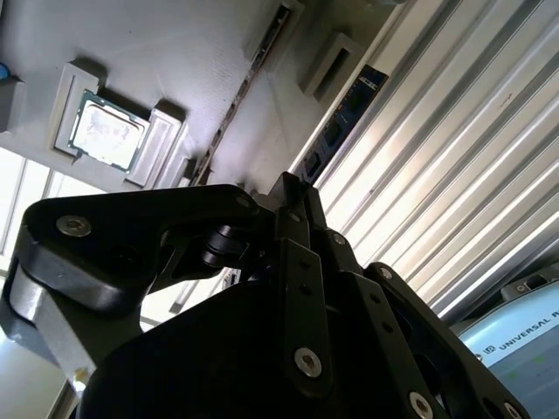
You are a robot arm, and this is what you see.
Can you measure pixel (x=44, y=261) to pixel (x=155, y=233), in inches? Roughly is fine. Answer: 1 inch.
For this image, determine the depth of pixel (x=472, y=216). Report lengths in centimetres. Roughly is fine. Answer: 26 centimetres.
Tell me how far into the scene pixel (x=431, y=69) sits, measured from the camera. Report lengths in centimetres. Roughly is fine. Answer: 21 centimetres.
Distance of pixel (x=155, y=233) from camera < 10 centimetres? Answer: Yes.
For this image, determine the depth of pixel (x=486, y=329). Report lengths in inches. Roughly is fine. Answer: 11 inches.
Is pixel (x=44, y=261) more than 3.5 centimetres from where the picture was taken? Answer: Yes.
